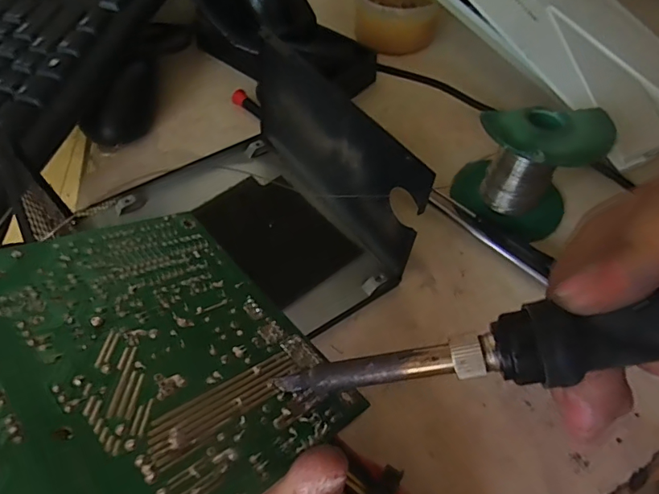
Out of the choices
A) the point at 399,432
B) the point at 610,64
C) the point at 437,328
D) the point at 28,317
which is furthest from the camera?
the point at 610,64

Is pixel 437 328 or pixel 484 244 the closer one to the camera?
pixel 437 328

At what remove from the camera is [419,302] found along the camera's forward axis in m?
0.264

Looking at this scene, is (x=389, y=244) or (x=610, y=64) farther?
(x=610, y=64)

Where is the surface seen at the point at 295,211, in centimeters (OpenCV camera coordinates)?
(-2.1, -2.2, 28.9)

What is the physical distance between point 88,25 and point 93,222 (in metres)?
0.140

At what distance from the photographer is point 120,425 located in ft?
0.394

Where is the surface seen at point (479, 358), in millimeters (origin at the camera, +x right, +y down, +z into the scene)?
(41, 30, 129)

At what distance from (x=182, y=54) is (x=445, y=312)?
30.7 cm

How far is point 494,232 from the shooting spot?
0.941 ft

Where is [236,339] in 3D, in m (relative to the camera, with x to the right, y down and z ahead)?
(-0.031, 0.031, 0.156)

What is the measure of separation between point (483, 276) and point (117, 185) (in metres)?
0.236

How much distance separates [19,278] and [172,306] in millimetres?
46

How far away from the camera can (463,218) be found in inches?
11.58

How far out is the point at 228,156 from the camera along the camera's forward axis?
0.325 m

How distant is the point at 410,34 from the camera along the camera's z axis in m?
0.405

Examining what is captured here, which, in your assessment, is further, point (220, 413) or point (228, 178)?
point (228, 178)

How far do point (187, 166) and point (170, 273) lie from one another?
170mm

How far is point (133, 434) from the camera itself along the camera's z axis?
0.120 meters

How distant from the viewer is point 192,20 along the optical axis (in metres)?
0.394

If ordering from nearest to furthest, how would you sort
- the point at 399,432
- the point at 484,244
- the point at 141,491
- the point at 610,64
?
1. the point at 141,491
2. the point at 399,432
3. the point at 484,244
4. the point at 610,64

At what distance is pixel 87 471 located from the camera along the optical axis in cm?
10.9
